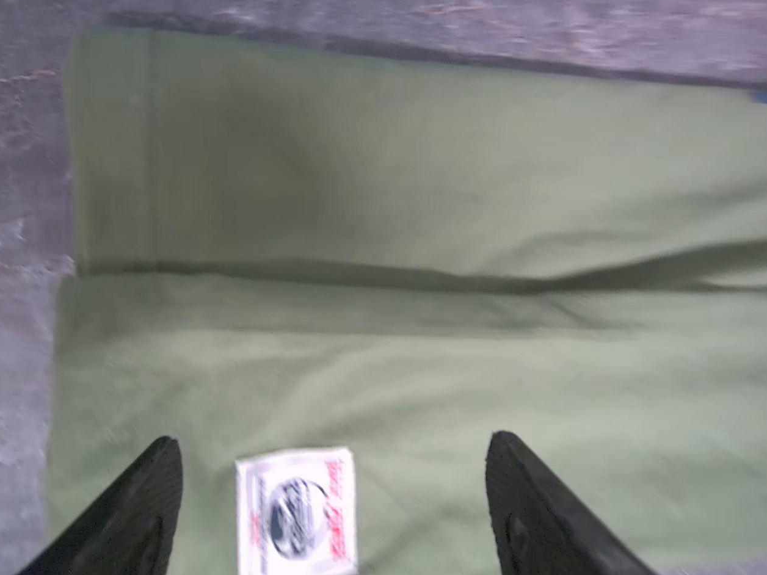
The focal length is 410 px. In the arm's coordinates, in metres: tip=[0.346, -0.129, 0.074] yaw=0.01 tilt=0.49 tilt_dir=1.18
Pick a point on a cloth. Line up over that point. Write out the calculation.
Cloth: pixel (574, 227)
Where the gripper would land: (299, 379)
Gap right in the picture: about 0.116 m
Gap up in the picture: about 0.053 m
Picture right, in the arm's axes = (cos(yaw), sin(yaw)) = (cos(0.01), sin(0.01)) = (1.000, 0.010)
Picture up, in the arm's axes = (-sin(yaw), cos(yaw)) = (-0.010, 1.000)
Move = gap right * picture right + gap up * picture up = 0.116 * (1.000, 0.010) + 0.053 * (-0.010, 1.000) = (0.115, 0.054) m
New position = tip + move = (0.346, -0.129) + (0.115, 0.054) = (0.461, -0.075) m
Distance to move = sqrt(0.115^2 + 0.054^2) = 0.127 m
Lined up to begin with (within 0.02 m)? 0.127 >= 0.02, so no
